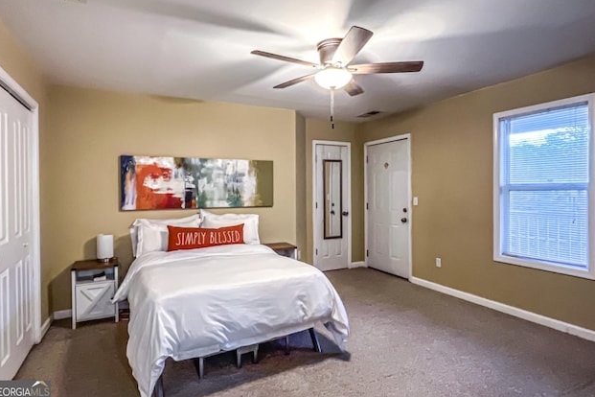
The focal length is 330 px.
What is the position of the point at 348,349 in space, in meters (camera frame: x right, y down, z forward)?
(0.42, 1.24, 2.74)

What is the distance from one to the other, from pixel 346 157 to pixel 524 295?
10.2ft

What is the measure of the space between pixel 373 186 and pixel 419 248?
1.31 m

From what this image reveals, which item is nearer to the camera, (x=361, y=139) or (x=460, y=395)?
(x=460, y=395)

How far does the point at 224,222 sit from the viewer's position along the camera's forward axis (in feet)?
12.6

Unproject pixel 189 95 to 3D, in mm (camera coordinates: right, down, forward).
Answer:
(-1260, -1198, 3841)

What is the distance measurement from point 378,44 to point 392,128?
8.40 ft

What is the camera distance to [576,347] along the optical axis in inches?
108

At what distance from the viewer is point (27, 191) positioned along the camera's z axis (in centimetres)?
270

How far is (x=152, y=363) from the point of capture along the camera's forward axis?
197 centimetres

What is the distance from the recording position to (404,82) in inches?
136

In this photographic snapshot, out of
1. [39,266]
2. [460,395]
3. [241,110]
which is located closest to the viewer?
[460,395]

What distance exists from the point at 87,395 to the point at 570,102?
443 centimetres

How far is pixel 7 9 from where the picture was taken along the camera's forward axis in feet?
6.55

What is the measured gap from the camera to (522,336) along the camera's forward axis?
297cm

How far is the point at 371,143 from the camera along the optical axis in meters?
5.39

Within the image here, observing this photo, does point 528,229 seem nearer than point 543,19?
No

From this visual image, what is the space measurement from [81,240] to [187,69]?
216 centimetres

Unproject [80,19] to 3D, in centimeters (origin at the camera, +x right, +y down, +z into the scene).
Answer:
(-141, -116, 214)

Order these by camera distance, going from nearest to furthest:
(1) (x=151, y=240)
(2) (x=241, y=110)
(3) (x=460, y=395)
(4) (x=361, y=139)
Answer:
1. (3) (x=460, y=395)
2. (1) (x=151, y=240)
3. (2) (x=241, y=110)
4. (4) (x=361, y=139)

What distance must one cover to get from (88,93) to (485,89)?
433 centimetres

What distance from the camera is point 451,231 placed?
4110 millimetres

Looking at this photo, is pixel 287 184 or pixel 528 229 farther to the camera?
pixel 287 184
